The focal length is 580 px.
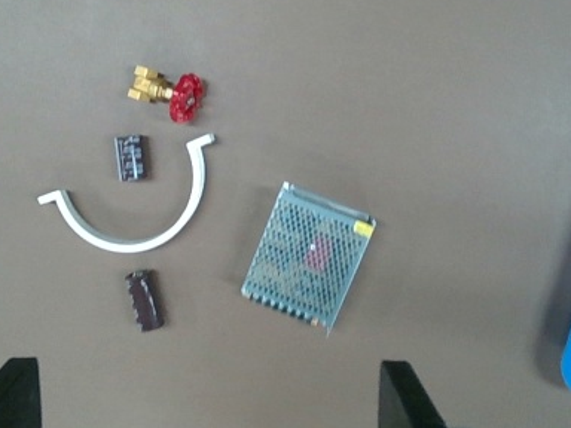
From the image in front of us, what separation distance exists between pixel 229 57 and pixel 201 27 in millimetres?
43

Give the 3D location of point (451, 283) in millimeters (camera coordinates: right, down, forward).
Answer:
(174, 72, 629)

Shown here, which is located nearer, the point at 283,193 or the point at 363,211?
the point at 283,193

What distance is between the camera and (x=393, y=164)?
0.61 meters

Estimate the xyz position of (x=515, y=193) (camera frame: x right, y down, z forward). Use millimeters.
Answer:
(236, -22, 611)

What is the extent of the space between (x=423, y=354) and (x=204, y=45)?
0.40 m

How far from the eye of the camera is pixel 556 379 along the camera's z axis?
0.65 meters

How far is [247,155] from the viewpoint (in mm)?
608

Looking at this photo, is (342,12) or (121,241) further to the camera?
(121,241)

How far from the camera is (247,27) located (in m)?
0.58

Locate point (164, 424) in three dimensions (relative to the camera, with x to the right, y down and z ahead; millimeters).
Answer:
(-139, 238, 663)

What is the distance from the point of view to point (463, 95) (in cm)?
59.4

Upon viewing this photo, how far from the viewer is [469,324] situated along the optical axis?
636 millimetres

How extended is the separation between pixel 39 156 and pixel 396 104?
38.7 centimetres

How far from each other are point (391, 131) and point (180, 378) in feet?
1.17

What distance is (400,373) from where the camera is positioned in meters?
0.14

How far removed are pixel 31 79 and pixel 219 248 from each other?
274 mm

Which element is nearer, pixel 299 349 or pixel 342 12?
pixel 342 12

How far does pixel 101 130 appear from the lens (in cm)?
60.6

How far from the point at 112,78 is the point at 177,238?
18.7 cm

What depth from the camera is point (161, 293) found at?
0.64 meters
